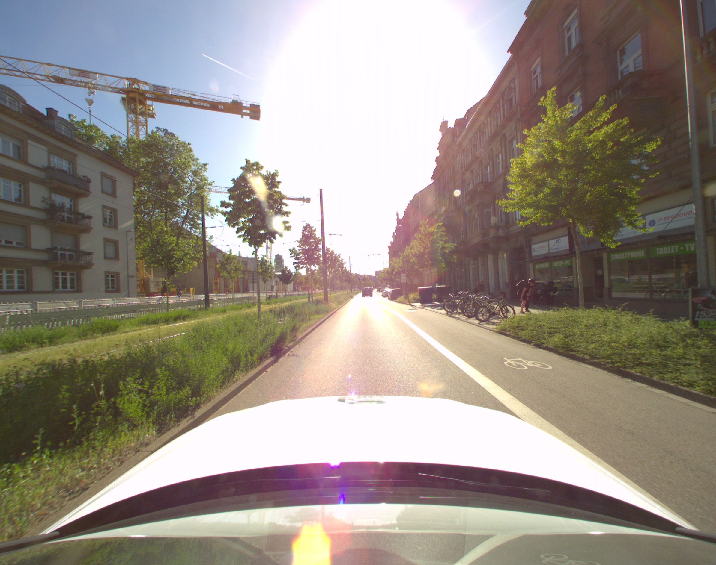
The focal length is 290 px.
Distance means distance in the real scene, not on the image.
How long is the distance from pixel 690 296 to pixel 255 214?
10.3 m

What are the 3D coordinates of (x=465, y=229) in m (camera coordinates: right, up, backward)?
(11.52, 5.56, -31.20)

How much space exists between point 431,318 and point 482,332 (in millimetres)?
4314

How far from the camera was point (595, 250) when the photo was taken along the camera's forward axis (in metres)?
13.1

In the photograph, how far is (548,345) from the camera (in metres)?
6.94

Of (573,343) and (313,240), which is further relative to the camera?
(313,240)

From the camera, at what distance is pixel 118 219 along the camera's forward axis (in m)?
29.6

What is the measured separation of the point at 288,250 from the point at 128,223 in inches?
919

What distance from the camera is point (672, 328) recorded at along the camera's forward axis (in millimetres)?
5411

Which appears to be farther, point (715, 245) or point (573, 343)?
point (715, 245)

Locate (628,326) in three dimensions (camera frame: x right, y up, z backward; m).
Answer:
(5.53, -0.89, -5.95)

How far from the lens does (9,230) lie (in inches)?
813

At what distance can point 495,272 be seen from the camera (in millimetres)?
24319

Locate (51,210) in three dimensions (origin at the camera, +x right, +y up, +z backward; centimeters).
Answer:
(-2423, 561, -2296)

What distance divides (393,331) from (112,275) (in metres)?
31.6

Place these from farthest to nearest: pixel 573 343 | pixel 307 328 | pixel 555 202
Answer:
1. pixel 307 328
2. pixel 555 202
3. pixel 573 343

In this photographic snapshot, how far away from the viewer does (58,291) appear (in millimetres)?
23655

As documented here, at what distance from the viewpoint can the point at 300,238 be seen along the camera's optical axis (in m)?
18.5

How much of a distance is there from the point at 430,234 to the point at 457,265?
7821mm

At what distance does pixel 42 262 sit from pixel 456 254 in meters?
33.9

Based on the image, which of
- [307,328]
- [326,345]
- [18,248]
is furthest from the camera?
[18,248]

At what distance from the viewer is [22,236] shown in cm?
2135

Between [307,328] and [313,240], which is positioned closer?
[307,328]
